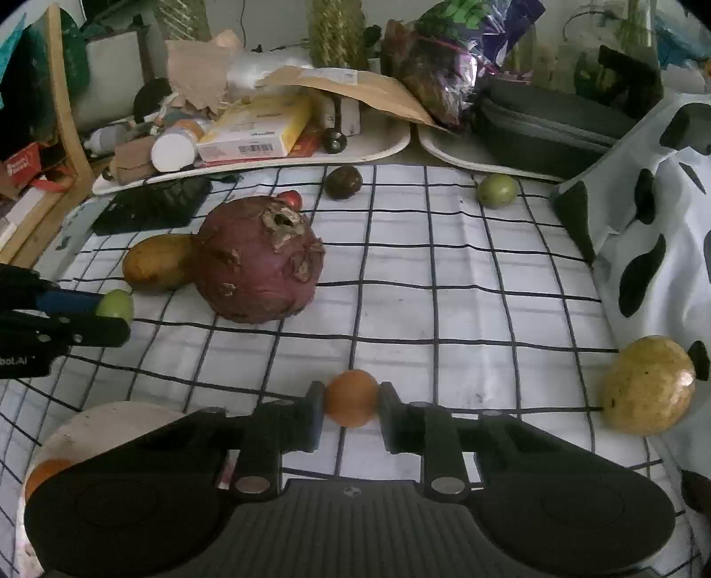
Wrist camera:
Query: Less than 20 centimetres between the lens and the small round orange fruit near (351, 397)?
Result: Yes
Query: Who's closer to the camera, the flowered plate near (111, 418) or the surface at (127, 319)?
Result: The flowered plate near (111, 418)
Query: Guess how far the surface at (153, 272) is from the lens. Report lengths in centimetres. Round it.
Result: Approximately 20 centimetres
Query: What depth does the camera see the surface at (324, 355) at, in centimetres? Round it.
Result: Approximately 19 centimetres
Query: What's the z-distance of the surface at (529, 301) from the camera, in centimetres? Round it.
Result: Approximately 20 centimetres
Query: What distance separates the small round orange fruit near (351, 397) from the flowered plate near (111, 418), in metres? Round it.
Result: Approximately 0.13 metres
